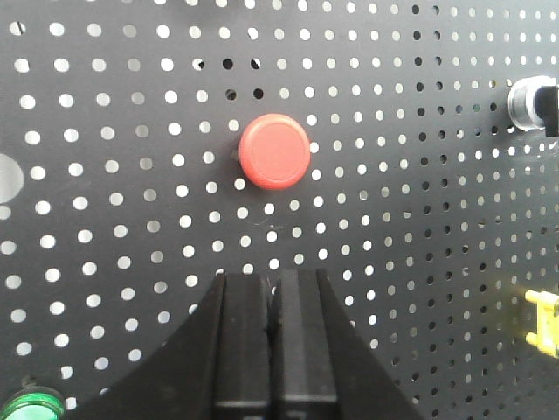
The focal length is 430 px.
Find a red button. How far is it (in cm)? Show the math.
Location: (275, 151)
Edges: (274, 113), (274, 189)
Apparent span = 189 − 113 = 76 px
Actual span ≈ 4.0 cm
Distance from the camera = focal length × actual span / apparent span = 430 × 4.0 / 76 = 22.6 cm
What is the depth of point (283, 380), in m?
0.074
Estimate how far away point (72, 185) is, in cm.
20.9
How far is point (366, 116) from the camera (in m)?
0.267
